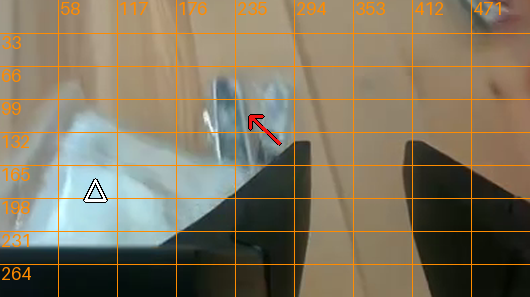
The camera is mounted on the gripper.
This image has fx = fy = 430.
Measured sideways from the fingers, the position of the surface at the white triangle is four inches to the left.
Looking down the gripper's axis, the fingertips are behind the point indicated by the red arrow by three inches.
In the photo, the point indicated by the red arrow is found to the left of the gripper.
